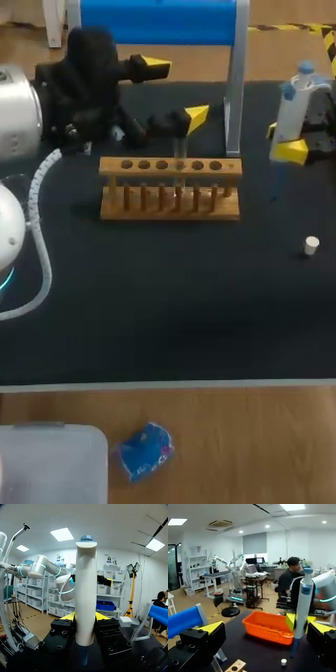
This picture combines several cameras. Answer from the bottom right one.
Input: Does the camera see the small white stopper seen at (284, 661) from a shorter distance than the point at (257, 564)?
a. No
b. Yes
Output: b. Yes
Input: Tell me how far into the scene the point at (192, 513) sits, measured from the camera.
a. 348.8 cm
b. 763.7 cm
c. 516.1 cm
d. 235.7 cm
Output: d. 235.7 cm
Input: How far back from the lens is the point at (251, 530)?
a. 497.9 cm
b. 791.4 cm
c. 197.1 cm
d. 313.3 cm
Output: a. 497.9 cm
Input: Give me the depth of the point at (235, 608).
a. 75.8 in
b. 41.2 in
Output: a. 75.8 in
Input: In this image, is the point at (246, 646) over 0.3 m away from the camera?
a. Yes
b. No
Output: a. Yes
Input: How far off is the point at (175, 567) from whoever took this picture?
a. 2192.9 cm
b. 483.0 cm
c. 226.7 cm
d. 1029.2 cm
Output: b. 483.0 cm
